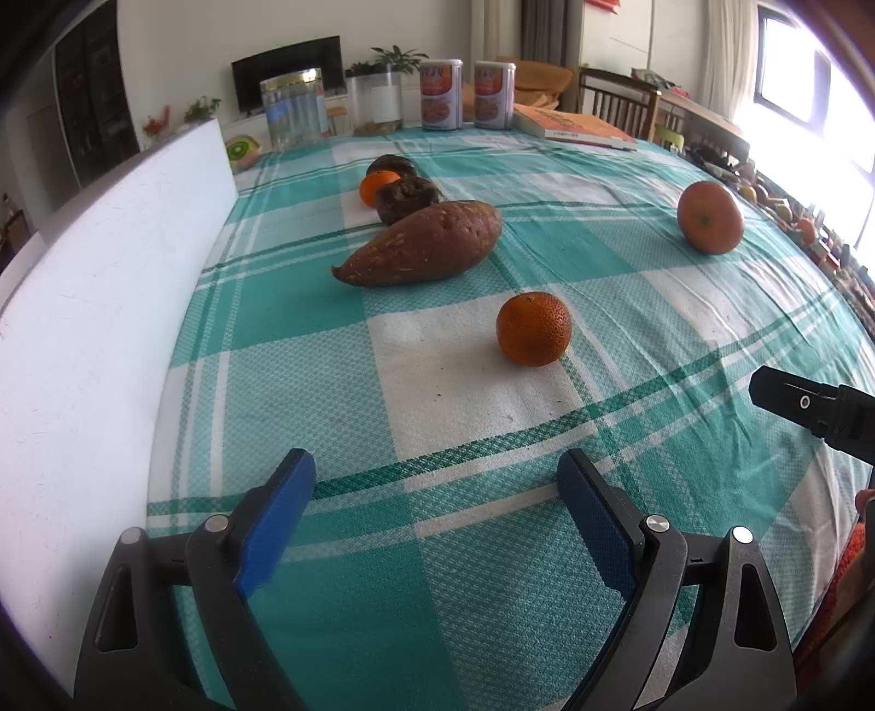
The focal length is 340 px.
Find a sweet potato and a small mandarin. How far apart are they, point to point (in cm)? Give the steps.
Sweet potato: at (424, 244), depth ≈ 15.9 cm
Small mandarin: at (532, 328), depth ≈ 12.9 cm
Gap in the image plane ≈ 6.2 cm
Depth gap = 15.9 - 12.9 = 3.0 cm
Distance = √(gap in the image plane² + depth gap²) = √(6.2² + 3.0²) = 6.9 cm
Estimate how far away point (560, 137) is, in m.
0.406
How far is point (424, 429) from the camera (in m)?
0.126
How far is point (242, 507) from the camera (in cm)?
7.4
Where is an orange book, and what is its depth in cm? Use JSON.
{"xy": [573, 127], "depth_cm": 41.7}
